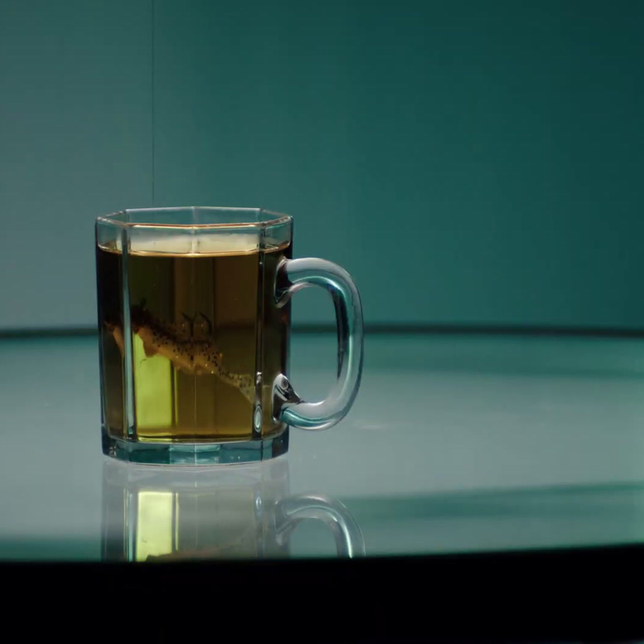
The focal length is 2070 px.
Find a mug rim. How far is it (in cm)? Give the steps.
Location: (128, 222)
Edge pixels: (95, 217), (292, 217)
Apparent size = 292 - 95 = 197 px
Actual size ≈ 8.3 cm
Depth = focal length · actual size / apparent size = 2070 · 8.3 / 197 = 87.2 cm
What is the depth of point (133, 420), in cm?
82.8
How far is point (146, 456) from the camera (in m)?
0.823
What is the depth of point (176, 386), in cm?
82.4
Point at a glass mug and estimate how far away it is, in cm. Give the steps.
Location: (210, 334)
Edge pixels: (173, 208), (245, 460)
Apparent size = √((245 - 173)² + (460 - 208)²) = 262 px
Actual size ≈ 10.5 cm
Depth = focal length · actual size / apparent size = 2070 · 10.5 / 262 = 83.0 cm
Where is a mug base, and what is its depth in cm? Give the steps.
Location: (198, 451)
Edge pixels: (104, 453), (288, 448)
Apparent size = √((288 - 104)² + (453 - 448)²) = 184 px
Actual size ≈ 7.3 cm
Depth = focal length · actual size / apparent size = 2070 · 7.3 / 184 = 82.1 cm
